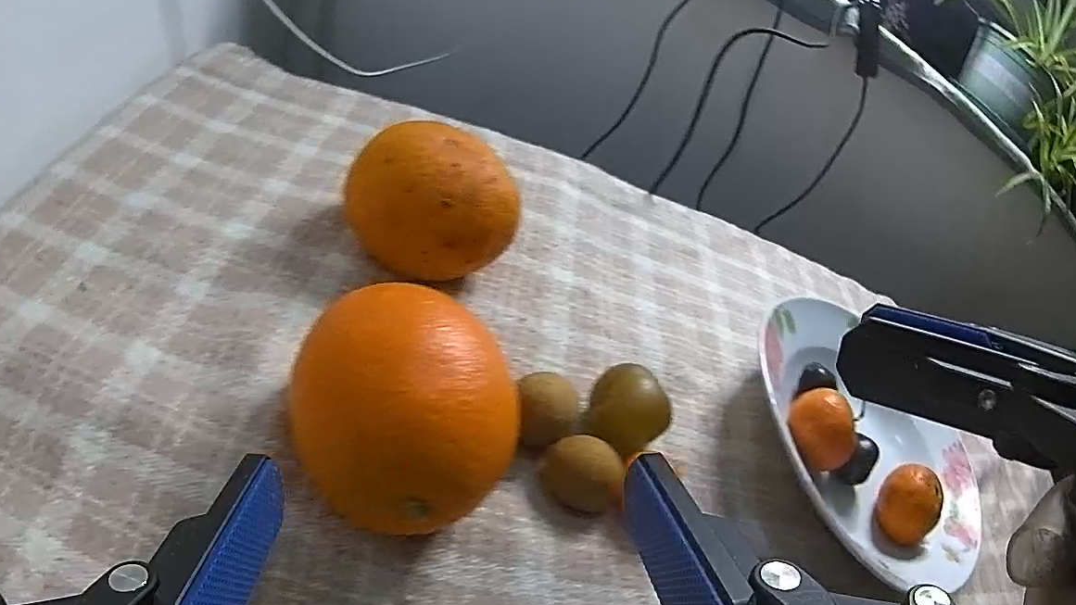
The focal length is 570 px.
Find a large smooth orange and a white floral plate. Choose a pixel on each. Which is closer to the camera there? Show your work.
Large smooth orange: pixel (406, 417), depth ~ 13.1 cm
White floral plate: pixel (802, 334), depth ~ 26.2 cm
Compare the depths: 13.1 < 26.2
Closer: large smooth orange
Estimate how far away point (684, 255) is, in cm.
32.4
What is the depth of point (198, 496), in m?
0.15
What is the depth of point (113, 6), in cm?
22.7
